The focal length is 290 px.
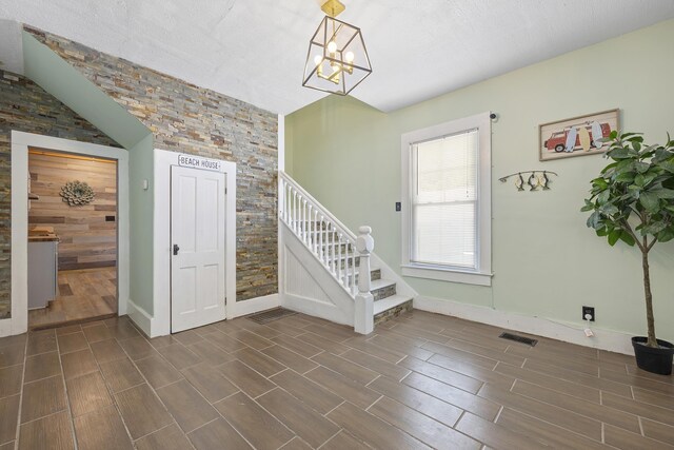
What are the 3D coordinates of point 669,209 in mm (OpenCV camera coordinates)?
(2370, -113, 2082)

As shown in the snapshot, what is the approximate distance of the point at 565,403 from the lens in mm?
1979

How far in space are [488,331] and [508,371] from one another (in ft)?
3.05

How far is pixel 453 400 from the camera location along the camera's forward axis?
2.01 m

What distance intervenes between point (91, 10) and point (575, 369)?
16.1ft

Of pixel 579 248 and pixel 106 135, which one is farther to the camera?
pixel 106 135

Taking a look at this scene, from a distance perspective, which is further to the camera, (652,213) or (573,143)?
(573,143)

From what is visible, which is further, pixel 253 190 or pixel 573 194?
pixel 253 190

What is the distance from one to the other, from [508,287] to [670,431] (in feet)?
5.69

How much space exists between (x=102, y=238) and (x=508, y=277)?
29.0ft

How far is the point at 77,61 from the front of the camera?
273cm

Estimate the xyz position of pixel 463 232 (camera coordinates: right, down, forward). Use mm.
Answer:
(1609, 93, 3701)

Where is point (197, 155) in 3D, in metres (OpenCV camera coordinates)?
(-1.66, -0.83, 3.48)

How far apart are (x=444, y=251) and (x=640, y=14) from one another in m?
2.79

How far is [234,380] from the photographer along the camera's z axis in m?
2.28

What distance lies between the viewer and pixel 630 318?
270cm

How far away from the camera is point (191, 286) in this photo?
343 cm

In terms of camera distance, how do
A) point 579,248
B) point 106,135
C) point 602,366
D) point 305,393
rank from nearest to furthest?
point 305,393, point 602,366, point 579,248, point 106,135

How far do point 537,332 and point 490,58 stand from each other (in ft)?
9.74

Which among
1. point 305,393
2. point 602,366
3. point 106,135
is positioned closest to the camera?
point 305,393

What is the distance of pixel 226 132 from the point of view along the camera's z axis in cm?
376

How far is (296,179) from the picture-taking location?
599cm

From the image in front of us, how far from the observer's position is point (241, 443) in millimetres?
1637
